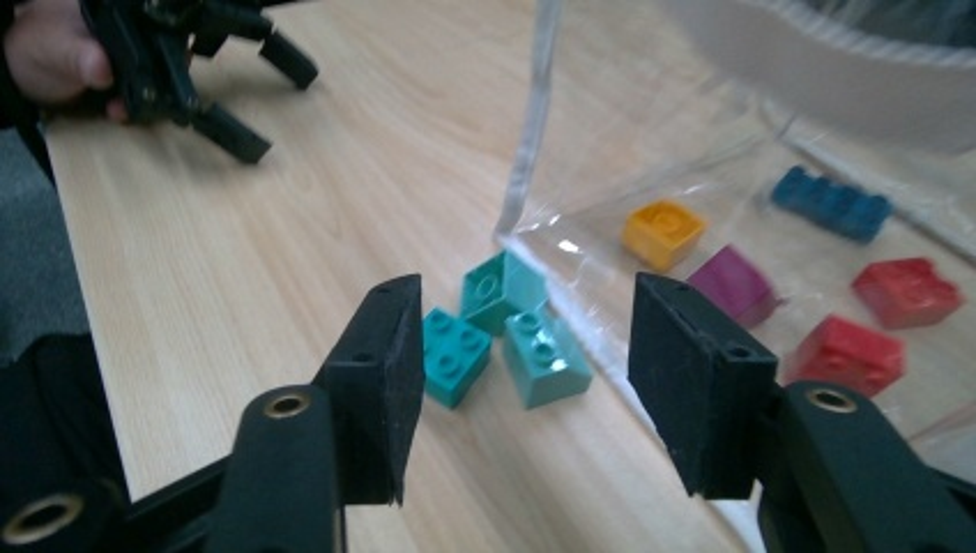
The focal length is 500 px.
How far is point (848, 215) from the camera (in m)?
0.300
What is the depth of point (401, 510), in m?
0.194
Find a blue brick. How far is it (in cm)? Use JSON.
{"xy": [832, 203], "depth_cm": 30.5}
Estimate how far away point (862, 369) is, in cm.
21.7
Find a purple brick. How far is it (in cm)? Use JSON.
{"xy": [737, 284], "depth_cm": 24.4}
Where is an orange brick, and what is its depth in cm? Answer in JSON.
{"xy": [664, 233], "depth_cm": 26.6}
